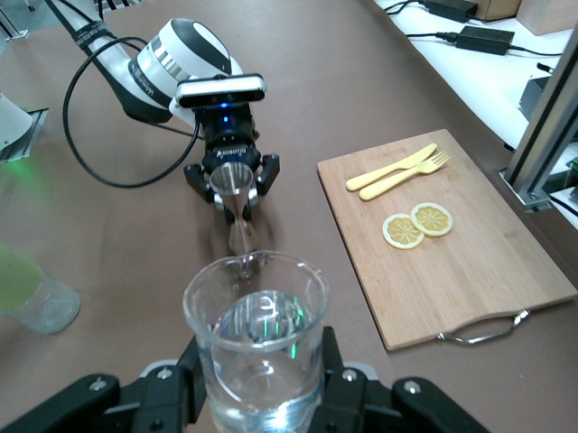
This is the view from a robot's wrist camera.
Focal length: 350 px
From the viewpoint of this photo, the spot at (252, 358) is 11.8 cm away.
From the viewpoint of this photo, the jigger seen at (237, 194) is 39.1 cm away.
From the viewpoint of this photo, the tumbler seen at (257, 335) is 14.3 cm away.
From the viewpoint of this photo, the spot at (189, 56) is 41.3 cm away.
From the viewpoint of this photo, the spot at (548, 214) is 49.7 cm away.
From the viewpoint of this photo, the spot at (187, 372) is 12.2 cm away.
